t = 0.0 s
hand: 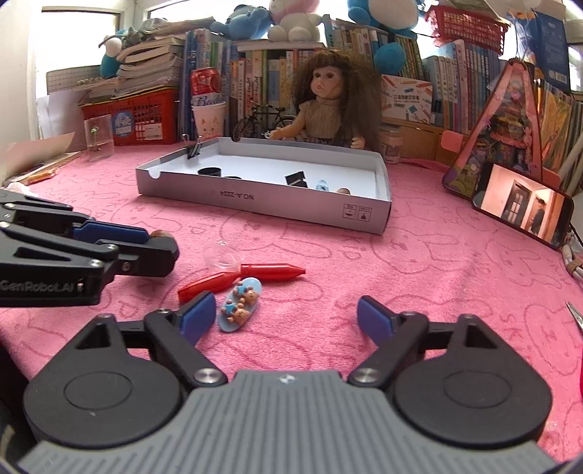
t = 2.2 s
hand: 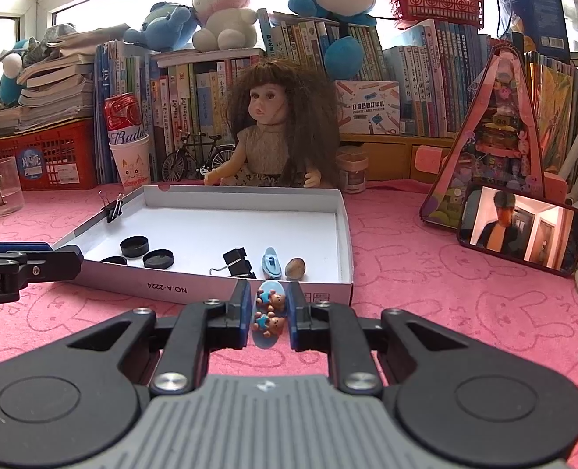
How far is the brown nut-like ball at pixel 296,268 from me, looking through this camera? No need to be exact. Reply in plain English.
In this image, the depth of the brown nut-like ball at pixel 296,268 is roughly 307 mm.
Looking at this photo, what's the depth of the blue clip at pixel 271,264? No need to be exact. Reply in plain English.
The blue clip at pixel 271,264 sits 322 mm from the camera.
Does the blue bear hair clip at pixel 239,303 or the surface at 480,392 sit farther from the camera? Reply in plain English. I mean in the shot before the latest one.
Between the surface at 480,392 and the blue bear hair clip at pixel 239,303, the one that lies farther from the camera is the blue bear hair clip at pixel 239,303.
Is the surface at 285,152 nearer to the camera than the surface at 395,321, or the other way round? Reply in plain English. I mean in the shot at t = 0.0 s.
Comparing the surface at 395,321 and the surface at 285,152, the smaller distance from the camera belongs to the surface at 395,321.
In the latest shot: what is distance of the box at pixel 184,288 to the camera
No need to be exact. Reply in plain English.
By my estimate, the box at pixel 184,288 is 261 mm from the camera.
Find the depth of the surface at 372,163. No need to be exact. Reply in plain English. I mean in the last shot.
The image puts the surface at 372,163 at a depth of 567 mm.
